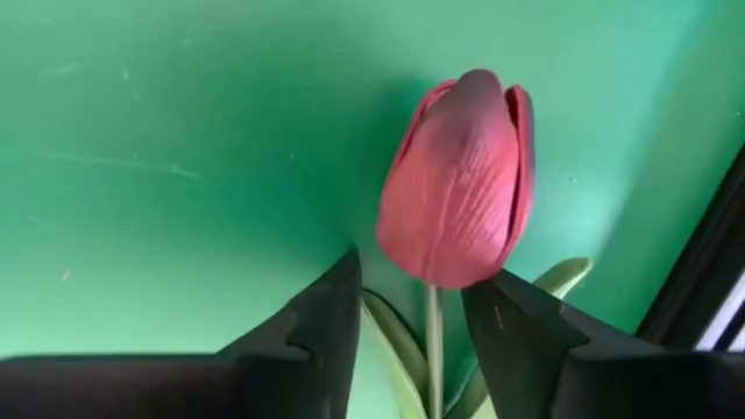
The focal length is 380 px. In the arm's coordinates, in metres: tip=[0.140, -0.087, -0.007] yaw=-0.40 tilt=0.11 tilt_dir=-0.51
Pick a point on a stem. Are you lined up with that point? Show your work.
Stem: pixel (433, 338)
Going straight down, the gripper lands at: (407, 270)
Offset right in the image ≈ 0.008 m
Offset up in the image ≈ -0.022 m
Image right, in the arm's axes = (cos(yaw), sin(yaw)) = (cos(-0.40), sin(-0.40)) = (0.921, -0.389)
Image up, in the arm's axes = (-sin(yaw), cos(yaw)) = (0.389, 0.921)
Move = offset right × image right + offset up × image up = 0.008 × (0.921, -0.389) + (-0.022) × (0.389, 0.921) = (-0.001, -0.023) m
Target = tip + move = (0.140, -0.087) + (-0.001, -0.023) = (0.139, -0.110) m
Distance to move = √((-0.001)² + (-0.023)²) = 0.023 m
Lined up (within 0.02 m)? 0.023 ≥ 0.02, so no
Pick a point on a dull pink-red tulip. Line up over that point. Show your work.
Dull pink-red tulip: pixel (458, 175)
Going straight down, the gripper lands at: (407, 270)
Offset right in the image ≈ 0.003 m
Offset up in the image ≈ 0.036 m
Image right, in the arm's axes = (cos(yaw), sin(yaw)) = (cos(-0.40), sin(-0.40)) = (0.921, -0.389)
Image up, in the arm's axes = (-sin(yaw), cos(yaw)) = (0.389, 0.921)
Move = offset right × image right + offset up × image up = 0.003 × (0.921, -0.389) + 0.036 × (0.389, 0.921) = (0.017, 0.032) m
Target = tip + move = (0.140, -0.087) + (0.017, 0.032) = (0.157, -0.055) m
Distance to move = √(0.017² + 0.032²) = 0.036 m
Already lined up (within 0.02 m)? 0.036 ≥ 0.02, so no
